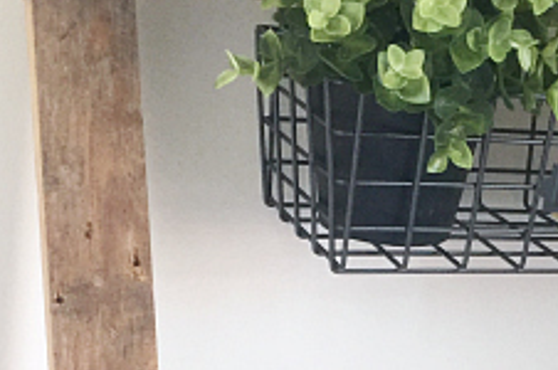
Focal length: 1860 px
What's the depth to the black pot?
Approx. 37.9 in

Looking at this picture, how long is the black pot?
Approx. 4.1 in

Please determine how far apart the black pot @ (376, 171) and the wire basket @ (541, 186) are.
Approx. 3.4 in

